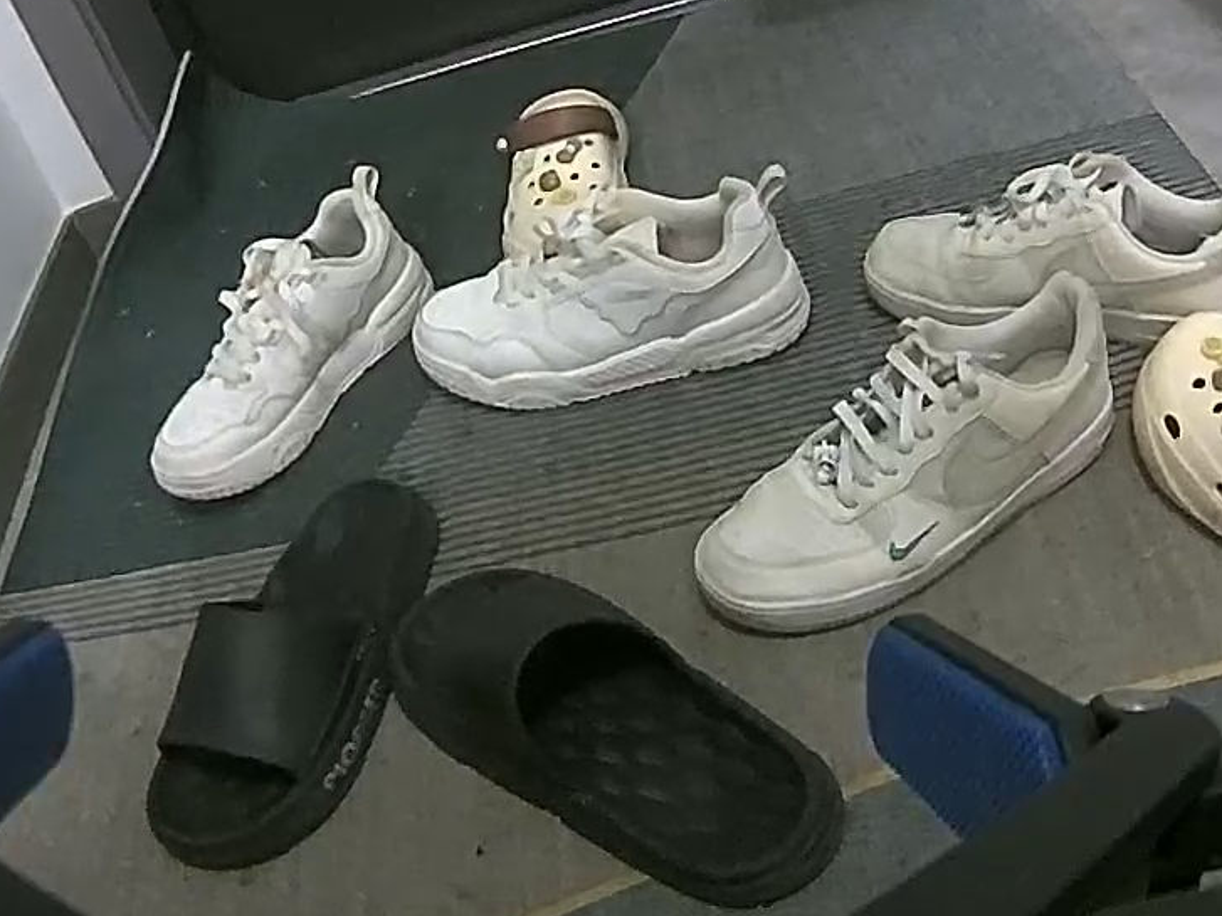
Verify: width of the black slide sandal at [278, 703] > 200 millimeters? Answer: No
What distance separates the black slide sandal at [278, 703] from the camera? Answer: Roughly 702 millimeters
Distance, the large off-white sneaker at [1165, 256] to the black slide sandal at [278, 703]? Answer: Roughly 599 millimeters
